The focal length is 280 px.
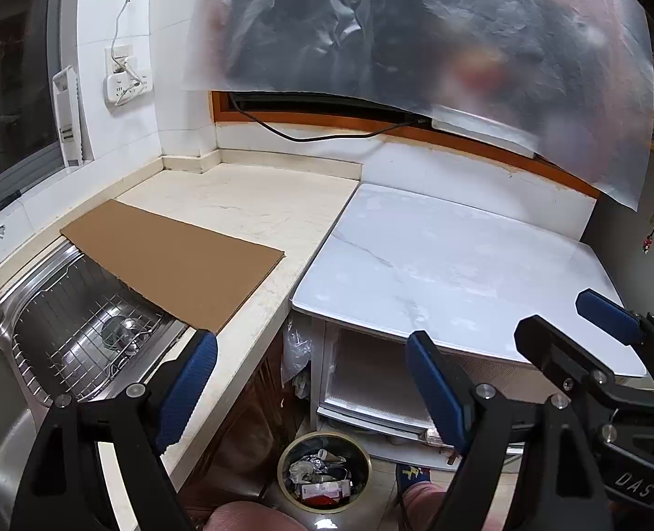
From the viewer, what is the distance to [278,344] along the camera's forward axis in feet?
1.388

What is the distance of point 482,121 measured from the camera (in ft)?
1.590

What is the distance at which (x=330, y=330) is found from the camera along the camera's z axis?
0.404 meters

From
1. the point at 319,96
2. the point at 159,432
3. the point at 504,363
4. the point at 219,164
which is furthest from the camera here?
the point at 219,164

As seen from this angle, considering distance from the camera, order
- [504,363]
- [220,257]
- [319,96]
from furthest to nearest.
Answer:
[319,96] → [220,257] → [504,363]

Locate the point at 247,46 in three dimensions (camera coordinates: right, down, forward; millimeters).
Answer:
(-177, -498, 492)

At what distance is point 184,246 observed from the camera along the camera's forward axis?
18.32 inches

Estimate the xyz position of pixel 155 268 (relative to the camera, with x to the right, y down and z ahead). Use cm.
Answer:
(-28.3, 0.7, 41.3)

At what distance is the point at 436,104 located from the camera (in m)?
0.499

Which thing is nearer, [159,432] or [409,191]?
[159,432]

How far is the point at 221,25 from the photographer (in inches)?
18.40

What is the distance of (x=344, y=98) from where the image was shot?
593mm

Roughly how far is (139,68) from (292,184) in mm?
604

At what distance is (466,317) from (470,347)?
0.173ft

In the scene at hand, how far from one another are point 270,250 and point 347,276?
136 mm

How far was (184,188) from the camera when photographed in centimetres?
66.8

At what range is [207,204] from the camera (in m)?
0.599

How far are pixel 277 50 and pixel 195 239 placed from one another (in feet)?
1.459

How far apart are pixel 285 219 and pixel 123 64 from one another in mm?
670

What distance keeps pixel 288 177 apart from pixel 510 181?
0.565m

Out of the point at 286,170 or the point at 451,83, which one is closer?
the point at 451,83

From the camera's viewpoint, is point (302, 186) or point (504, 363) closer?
point (504, 363)

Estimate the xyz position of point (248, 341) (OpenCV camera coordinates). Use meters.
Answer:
(-0.095, 0.093, 0.331)
